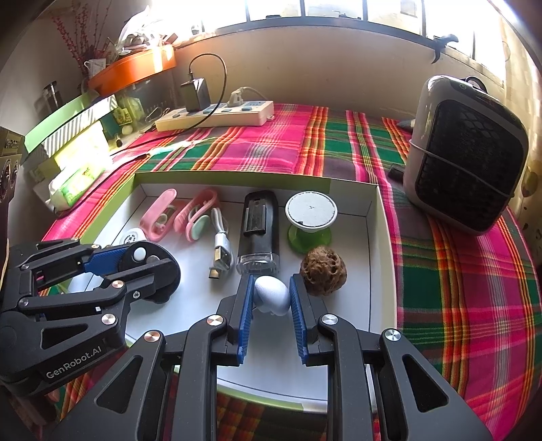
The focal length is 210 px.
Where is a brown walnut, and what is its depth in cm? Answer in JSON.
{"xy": [323, 271], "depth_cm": 11.0}
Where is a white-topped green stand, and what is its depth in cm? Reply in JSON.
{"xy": [310, 217], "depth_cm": 12.8}
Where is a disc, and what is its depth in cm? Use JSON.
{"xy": [174, 275], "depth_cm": 13.1}
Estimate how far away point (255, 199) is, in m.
0.160
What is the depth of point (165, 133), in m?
0.362
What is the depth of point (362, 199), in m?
0.151
